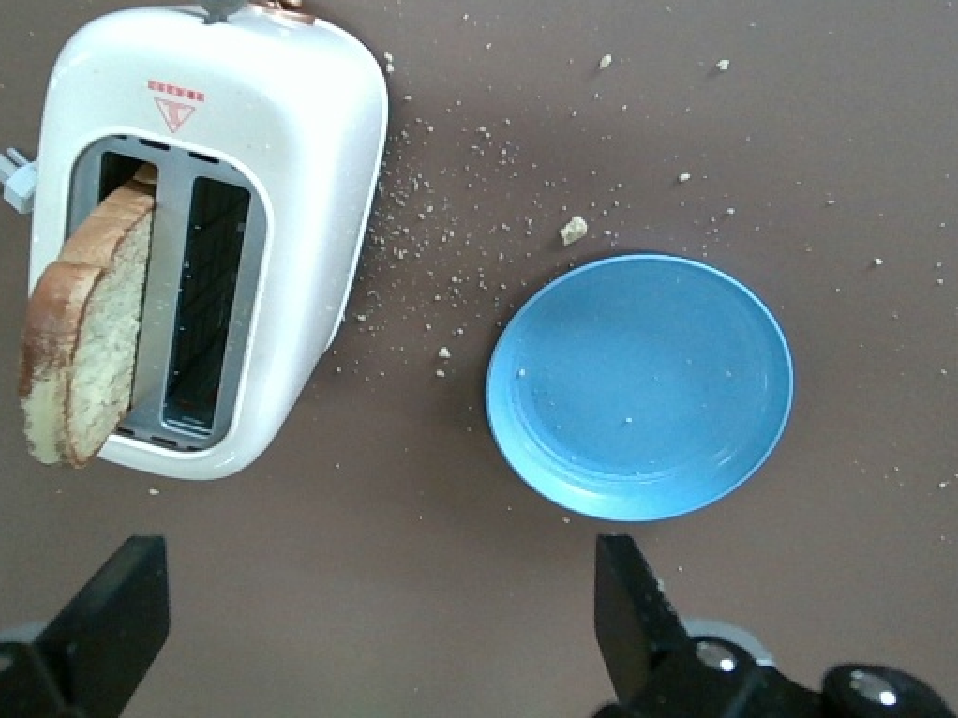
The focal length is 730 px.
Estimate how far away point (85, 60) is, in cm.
29.1
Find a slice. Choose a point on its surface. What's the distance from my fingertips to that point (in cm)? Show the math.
Where the fingertips would meet: pixel (384, 550), depth ≈ 16.4 cm
Slice: pixel (87, 327), depth ≈ 27.4 cm
Ahead = object depth - fingertip depth = 27.4 - 16.4 = 11.0 cm
Right of the fingertips ≈ -12.0 cm
Down from the fingertips ≈ -4.3 cm
Straight-line distance = √(ahead² + right² + down²) = √(11.0² + (-12.0)² + (-4.3)²) = 16.8 cm
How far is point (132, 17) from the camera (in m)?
0.29
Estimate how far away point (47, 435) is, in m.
0.28
